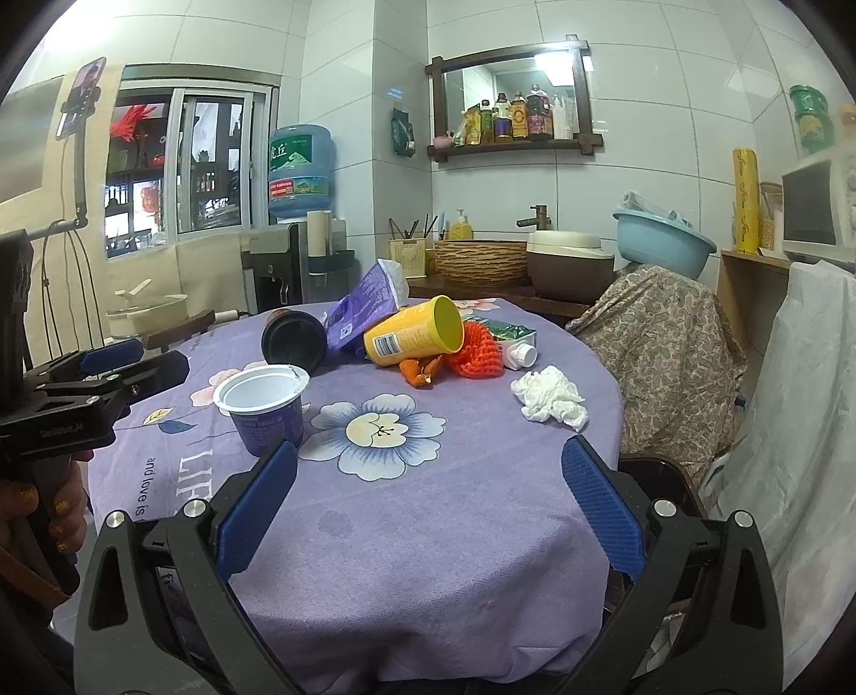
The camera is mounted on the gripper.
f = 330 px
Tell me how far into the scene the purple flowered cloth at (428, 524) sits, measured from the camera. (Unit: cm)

About 20.1cm.

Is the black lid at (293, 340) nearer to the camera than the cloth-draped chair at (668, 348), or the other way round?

The black lid.

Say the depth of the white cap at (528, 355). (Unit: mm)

About 406mm.

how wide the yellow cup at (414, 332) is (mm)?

About 64mm.

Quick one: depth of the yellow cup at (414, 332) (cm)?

About 38.6cm.

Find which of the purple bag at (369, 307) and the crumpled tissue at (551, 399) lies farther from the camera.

The purple bag.

